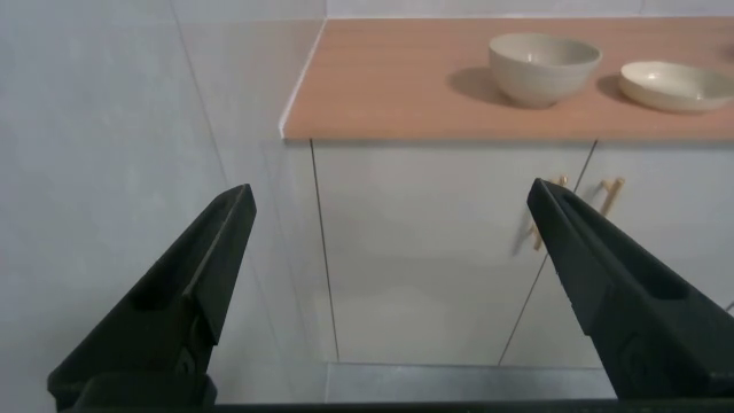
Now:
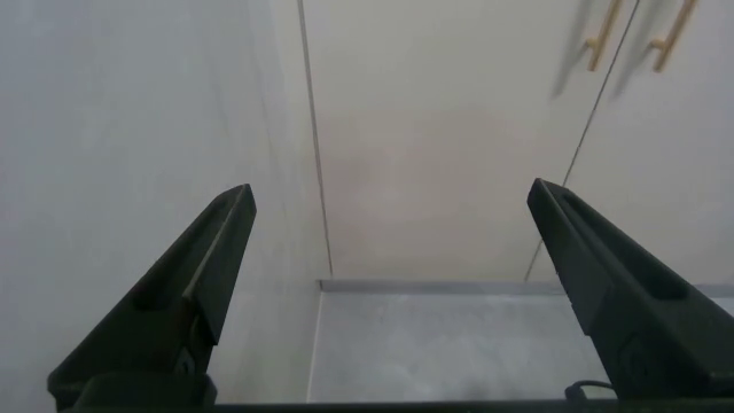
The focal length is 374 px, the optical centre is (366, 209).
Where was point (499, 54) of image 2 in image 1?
[467, 235]
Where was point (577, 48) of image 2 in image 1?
[525, 231]
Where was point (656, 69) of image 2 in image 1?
hidden
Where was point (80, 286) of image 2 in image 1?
out of view
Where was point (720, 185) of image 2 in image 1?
hidden
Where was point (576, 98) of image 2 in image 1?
[528, 258]
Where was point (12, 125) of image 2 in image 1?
out of view
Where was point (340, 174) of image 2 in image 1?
[345, 300]
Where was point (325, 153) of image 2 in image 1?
[334, 288]
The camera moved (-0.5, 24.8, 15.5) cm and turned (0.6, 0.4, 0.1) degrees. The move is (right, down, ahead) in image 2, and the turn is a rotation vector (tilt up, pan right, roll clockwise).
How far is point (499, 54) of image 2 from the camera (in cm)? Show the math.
Match in image 1: (467, 235)
Lens distortion: small
Without the rotation = (467, 235) rotated by (-0.6, -0.4, -0.1) degrees = (464, 239)
Parallax in y = 239 − 54 = 185 px
Pixels from centre = 239 − 209 = 30 px
Depth = (focal length × move down − pixels from centre × move ahead) / parallax = (374 × 24.8 − 30 × 15.5) / 185 = (9275.2 − 465) / 185 = 8810.2 / 185 = 47.6 cm
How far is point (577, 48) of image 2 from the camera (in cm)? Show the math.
Match in image 1: (525, 231)
Lens distortion: small
Without the rotation = (525, 231) rotated by (-0.6, -0.4, -0.1) degrees = (522, 235)
Parallax in y = 235 − 48 = 187 px
Pixels from centre = 235 − 209 = 26 px
Depth = (focal length × move down − pixels from centre × move ahead) / parallax = (374 × 24.8 − 26 × 15.5) / 187 = (9275.2 − 403) / 187 = 8872.2 / 187 = 47.4 cm
